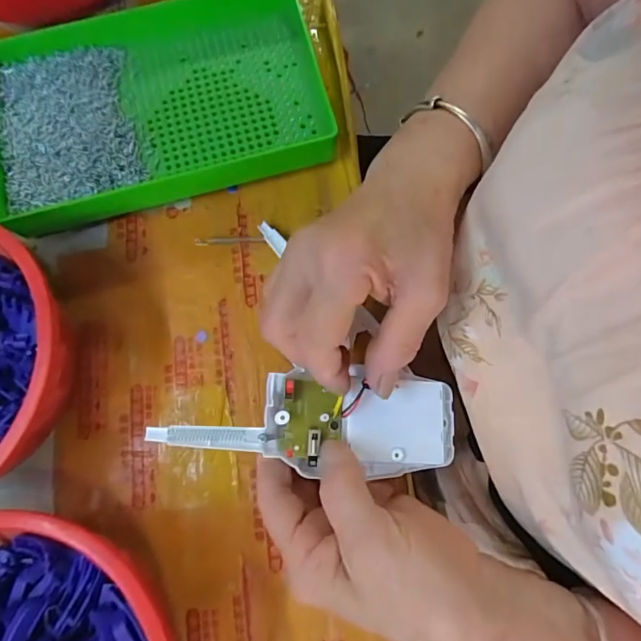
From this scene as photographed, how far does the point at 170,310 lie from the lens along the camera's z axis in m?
0.33

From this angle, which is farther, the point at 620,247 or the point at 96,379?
the point at 96,379

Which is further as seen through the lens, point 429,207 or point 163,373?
point 163,373

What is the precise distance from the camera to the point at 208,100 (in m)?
0.35

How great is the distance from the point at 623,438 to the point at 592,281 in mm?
60

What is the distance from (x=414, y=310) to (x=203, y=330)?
0.16 m

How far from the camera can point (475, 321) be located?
257 millimetres

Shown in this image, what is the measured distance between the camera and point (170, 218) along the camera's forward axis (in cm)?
34.3

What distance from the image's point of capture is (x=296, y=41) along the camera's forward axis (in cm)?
35.7

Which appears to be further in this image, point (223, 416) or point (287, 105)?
point (287, 105)

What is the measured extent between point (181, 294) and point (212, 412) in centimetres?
8.7

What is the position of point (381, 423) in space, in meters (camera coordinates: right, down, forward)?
(0.034, 0.056, 0.251)

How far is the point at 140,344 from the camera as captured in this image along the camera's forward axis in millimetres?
324

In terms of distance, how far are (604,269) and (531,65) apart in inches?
6.26

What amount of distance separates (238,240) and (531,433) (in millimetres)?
228

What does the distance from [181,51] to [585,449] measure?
383 mm

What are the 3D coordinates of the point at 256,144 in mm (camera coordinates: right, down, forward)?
(-48, -133, 341)

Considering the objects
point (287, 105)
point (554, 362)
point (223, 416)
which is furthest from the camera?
point (287, 105)

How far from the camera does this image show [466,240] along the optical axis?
0.26m

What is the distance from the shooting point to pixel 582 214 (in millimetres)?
174

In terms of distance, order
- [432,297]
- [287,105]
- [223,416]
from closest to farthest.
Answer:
1. [432,297]
2. [223,416]
3. [287,105]

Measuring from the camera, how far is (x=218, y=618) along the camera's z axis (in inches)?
11.22

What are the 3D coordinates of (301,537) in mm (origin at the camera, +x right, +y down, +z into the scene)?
(-9, 105, 223)
